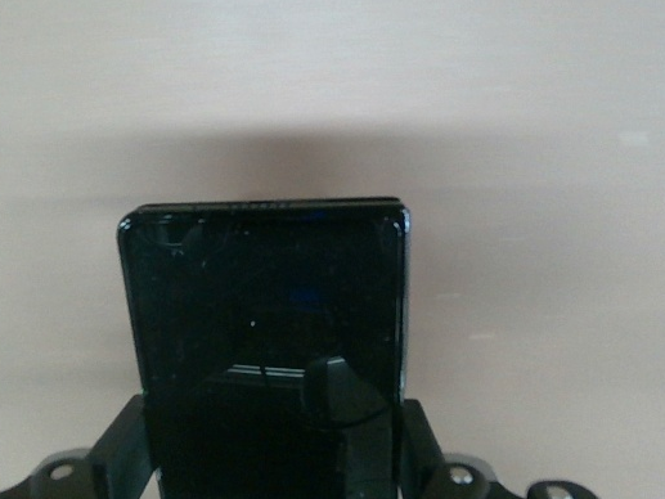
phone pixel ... (266, 326)
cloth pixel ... Not in frame.
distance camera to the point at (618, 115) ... 0.19 meters.
